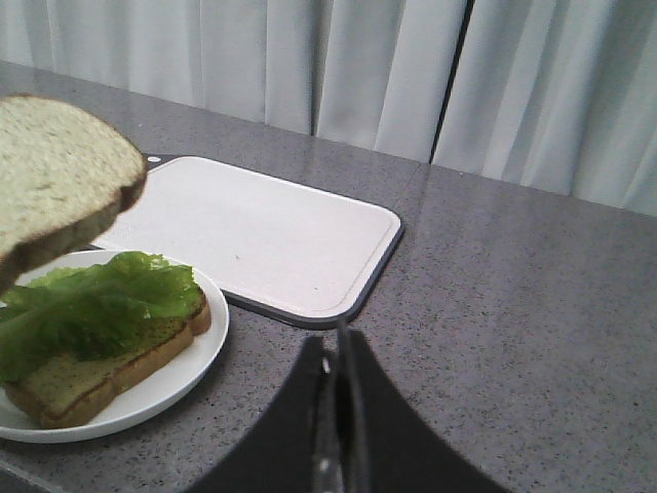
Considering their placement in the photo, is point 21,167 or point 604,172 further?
point 604,172

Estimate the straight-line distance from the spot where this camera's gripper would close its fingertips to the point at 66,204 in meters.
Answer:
0.190

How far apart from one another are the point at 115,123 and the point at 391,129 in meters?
0.417

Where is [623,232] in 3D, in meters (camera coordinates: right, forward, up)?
(0.378, 0.647, 0.003)

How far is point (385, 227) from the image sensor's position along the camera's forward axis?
563 millimetres

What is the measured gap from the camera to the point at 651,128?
26.39 inches

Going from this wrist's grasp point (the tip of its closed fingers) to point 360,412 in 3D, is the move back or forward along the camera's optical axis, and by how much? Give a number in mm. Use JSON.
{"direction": "back", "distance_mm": 36}

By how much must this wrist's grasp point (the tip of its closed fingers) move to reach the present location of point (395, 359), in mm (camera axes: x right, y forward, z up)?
(50, 267, -63)

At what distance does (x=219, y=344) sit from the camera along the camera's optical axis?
0.343 metres

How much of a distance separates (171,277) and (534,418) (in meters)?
0.271

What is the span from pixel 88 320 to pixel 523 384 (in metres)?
0.310

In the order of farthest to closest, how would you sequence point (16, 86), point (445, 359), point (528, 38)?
1. point (16, 86)
2. point (528, 38)
3. point (445, 359)

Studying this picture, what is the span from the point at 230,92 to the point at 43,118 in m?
0.600

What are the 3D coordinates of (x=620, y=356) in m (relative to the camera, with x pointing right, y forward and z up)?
(0.244, 0.422, -0.101)

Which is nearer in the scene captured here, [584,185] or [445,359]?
[445,359]

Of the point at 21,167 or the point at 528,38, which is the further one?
the point at 528,38

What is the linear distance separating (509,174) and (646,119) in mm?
181

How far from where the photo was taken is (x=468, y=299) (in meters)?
0.470

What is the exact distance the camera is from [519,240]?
589 millimetres

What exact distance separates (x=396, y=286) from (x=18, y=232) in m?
0.323

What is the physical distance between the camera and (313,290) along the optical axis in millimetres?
439

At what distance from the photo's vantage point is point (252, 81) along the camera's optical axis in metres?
0.832

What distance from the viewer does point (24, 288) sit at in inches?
13.96

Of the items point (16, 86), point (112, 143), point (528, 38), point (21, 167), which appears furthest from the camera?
point (16, 86)

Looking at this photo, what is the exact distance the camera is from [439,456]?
68 mm

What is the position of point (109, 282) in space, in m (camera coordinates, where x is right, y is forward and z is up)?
(-0.155, 0.365, -0.035)

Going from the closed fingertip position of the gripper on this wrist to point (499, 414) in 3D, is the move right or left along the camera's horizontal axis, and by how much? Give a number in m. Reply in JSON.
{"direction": "right", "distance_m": 0.116}
